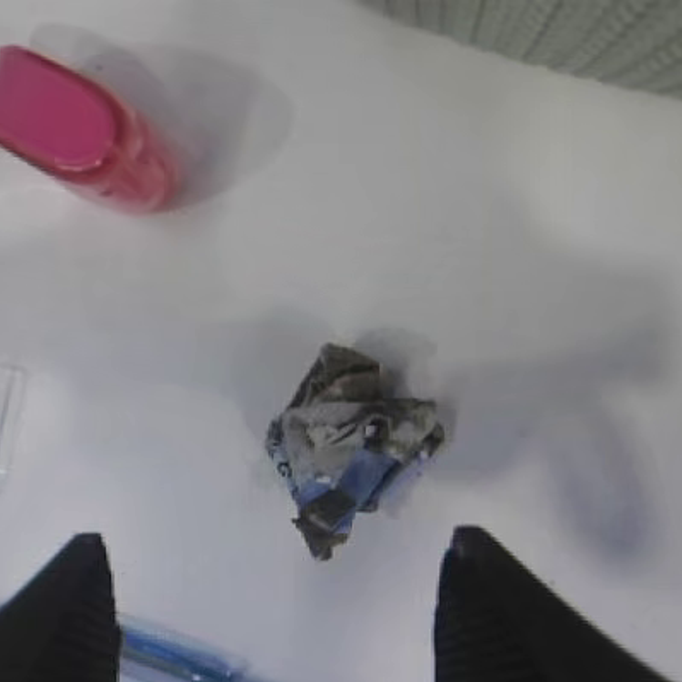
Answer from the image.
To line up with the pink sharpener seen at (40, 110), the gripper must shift left.
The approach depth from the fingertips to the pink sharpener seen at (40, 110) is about 0.063 meters.
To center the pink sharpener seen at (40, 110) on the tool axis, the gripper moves 0.041 meters to the left and 0.054 meters up.
